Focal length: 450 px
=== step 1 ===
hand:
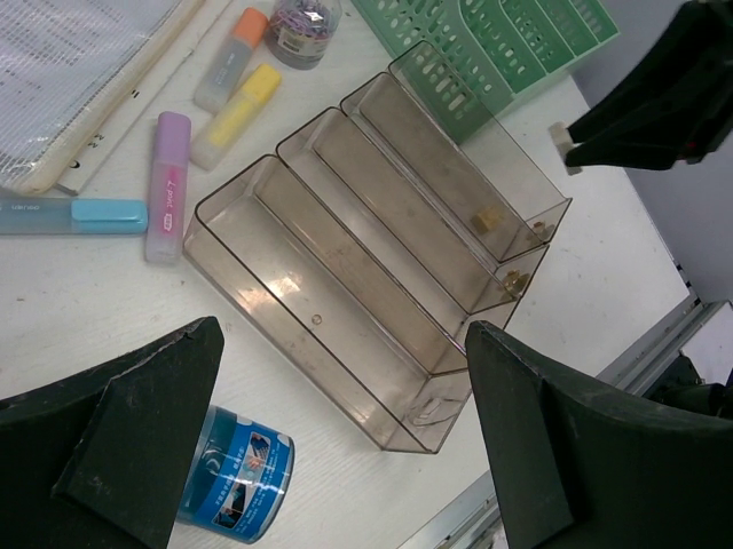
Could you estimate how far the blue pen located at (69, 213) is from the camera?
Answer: ~28.6 cm
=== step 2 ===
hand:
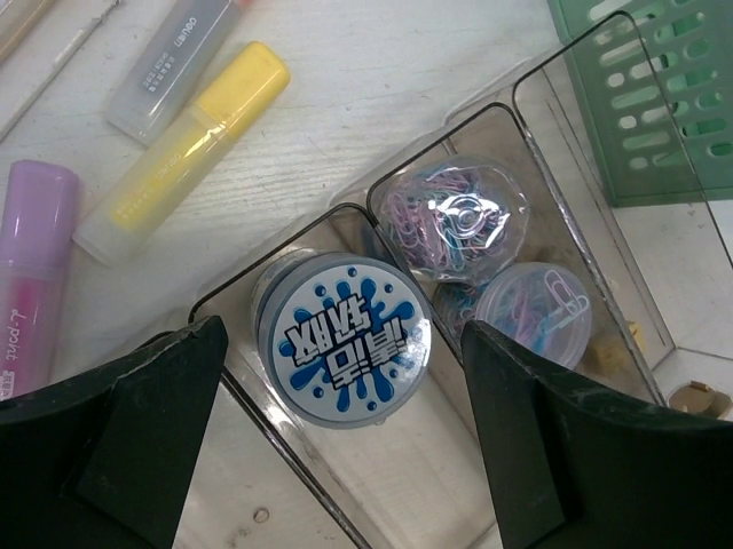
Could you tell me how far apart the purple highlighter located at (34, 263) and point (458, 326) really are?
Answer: ~18.2 cm
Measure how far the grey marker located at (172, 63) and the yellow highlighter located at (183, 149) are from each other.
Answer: ~3.6 cm
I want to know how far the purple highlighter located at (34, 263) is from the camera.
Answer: ~17.8 cm
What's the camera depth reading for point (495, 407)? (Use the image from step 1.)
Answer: ~11.9 cm
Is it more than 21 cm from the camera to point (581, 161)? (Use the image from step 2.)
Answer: Yes
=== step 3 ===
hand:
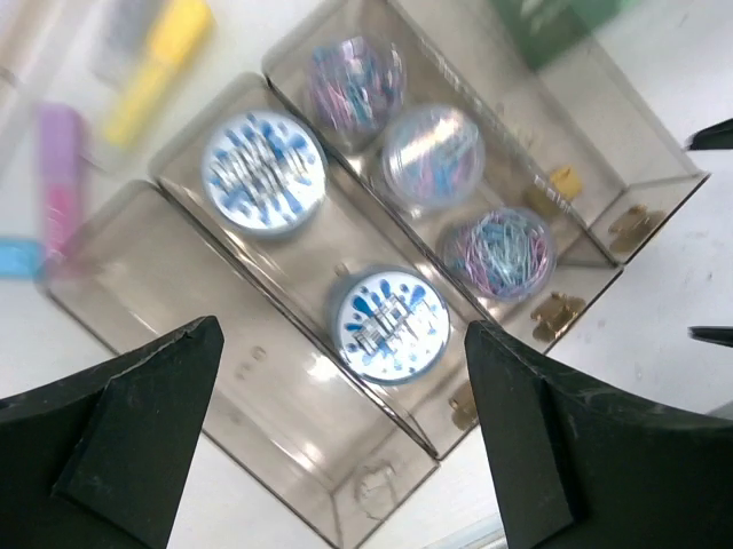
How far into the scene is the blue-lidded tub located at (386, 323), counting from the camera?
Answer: ~24.1 cm
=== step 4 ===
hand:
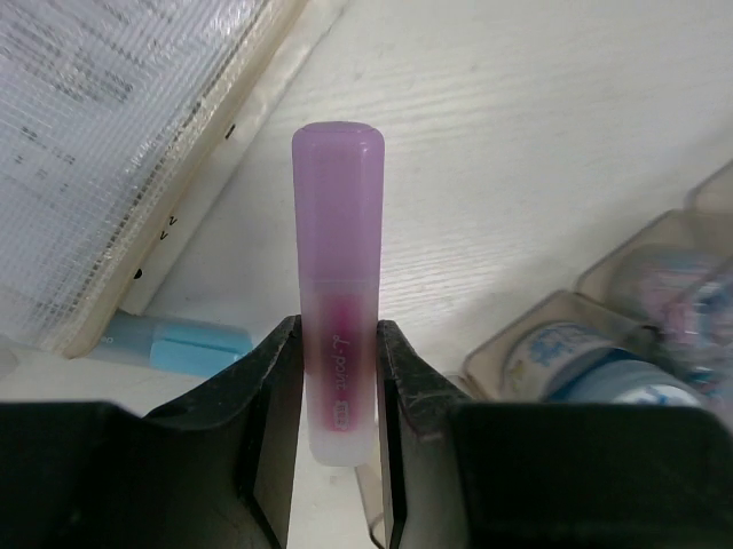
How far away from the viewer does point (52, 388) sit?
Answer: ~21.8 cm
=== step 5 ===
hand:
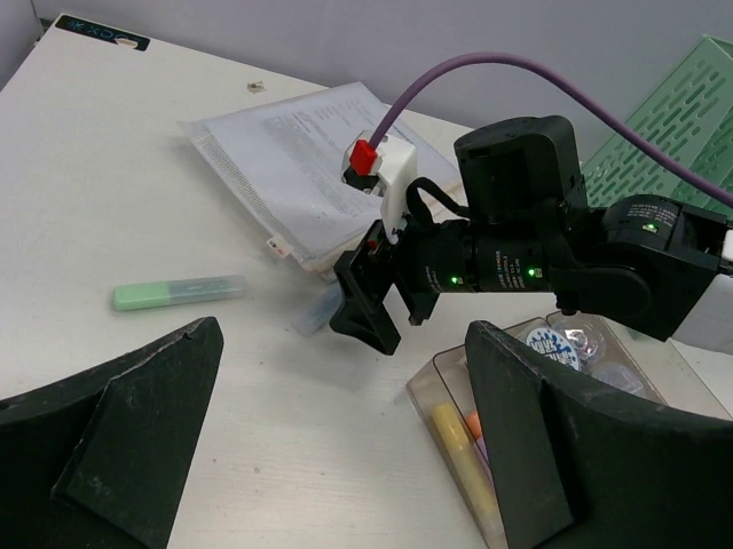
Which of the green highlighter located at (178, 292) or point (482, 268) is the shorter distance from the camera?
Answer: Point (482, 268)
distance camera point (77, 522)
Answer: ~7.7 cm
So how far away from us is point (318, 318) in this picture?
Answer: ~45.8 cm
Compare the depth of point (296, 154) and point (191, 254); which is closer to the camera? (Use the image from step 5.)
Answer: Point (191, 254)
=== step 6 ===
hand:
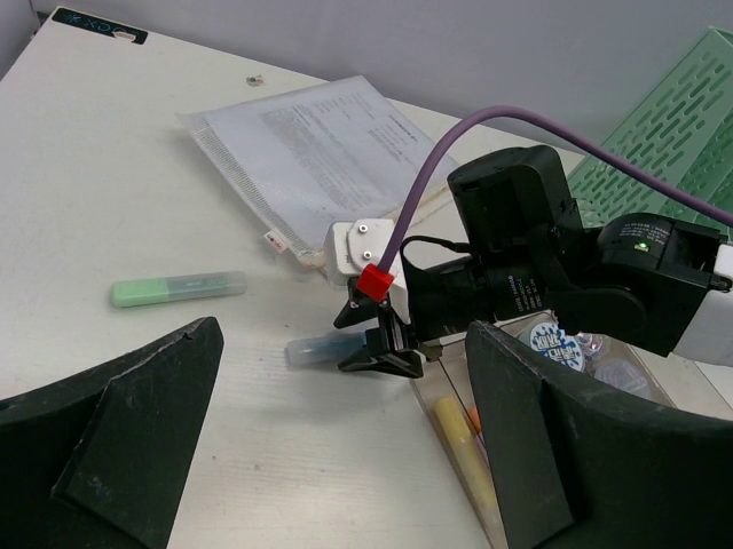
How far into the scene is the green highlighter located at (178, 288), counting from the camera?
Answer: ~40.9 cm
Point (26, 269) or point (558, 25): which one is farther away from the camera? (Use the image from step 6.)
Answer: Point (558, 25)
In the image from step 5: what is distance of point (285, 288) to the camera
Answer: ~46.6 cm
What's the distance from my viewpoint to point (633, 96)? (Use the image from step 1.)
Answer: ~33.5 cm
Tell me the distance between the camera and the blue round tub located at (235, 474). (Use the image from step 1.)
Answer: ~23.9 cm
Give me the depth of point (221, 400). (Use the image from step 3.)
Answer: ~30.3 cm
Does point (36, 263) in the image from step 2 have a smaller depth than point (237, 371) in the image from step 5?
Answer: Yes
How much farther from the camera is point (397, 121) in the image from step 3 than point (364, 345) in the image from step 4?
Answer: 11.6 cm
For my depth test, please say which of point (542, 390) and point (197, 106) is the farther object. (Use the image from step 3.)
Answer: Point (197, 106)
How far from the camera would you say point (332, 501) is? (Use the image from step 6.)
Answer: ~36.4 cm
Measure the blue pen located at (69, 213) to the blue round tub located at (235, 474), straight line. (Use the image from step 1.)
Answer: ~19.5 cm
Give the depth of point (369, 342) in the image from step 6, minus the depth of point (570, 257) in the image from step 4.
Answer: 8.0 cm
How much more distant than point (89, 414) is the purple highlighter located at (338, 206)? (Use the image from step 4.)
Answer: ~8.8 cm
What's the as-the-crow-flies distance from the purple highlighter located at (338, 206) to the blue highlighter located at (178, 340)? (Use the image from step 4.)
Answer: ~12.6 cm
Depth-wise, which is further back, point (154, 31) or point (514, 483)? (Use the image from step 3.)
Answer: Point (154, 31)
